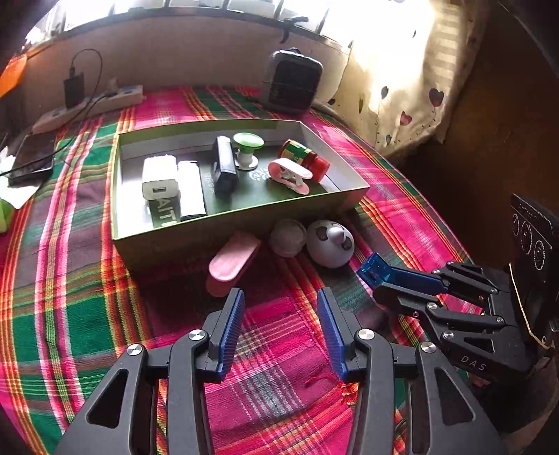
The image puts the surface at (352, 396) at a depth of 11.4cm.
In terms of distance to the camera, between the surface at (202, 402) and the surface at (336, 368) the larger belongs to the surface at (336, 368).
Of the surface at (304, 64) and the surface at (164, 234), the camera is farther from the surface at (304, 64).
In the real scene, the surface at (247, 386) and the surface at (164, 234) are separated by 10.4cm, point to point.
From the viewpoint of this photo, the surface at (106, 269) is 11.7cm away.
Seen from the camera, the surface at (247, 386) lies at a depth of 10.6cm.
